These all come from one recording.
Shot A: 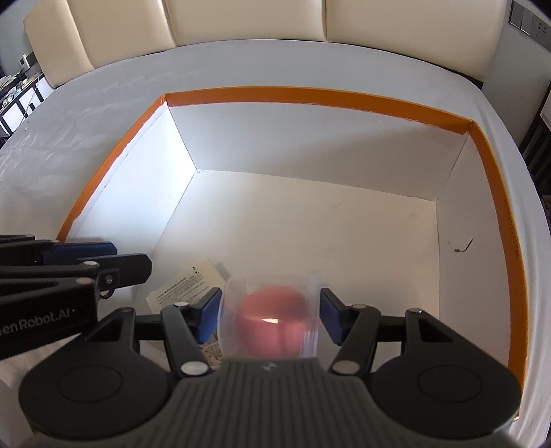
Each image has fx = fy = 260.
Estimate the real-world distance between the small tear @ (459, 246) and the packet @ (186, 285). 228 mm.
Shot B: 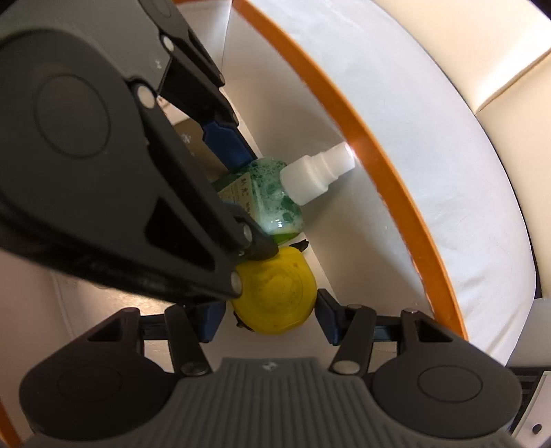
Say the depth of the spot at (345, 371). 54 mm.
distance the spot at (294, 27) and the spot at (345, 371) 399 mm.
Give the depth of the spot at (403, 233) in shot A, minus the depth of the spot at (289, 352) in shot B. 60 mm.
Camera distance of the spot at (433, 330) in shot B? 70 mm.
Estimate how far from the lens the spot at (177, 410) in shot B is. 40 mm.
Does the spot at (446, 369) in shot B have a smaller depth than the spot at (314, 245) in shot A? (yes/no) Yes.
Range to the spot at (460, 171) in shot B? 274 mm.
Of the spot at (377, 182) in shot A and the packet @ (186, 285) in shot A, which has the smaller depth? The packet @ (186, 285) in shot A.
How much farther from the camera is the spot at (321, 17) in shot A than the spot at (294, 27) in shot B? 176 mm.
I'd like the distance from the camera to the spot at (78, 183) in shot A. 335 mm.
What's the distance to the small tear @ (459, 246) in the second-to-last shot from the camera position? 171 mm.
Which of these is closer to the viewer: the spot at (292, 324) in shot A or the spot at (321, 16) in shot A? The spot at (292, 324) in shot A.
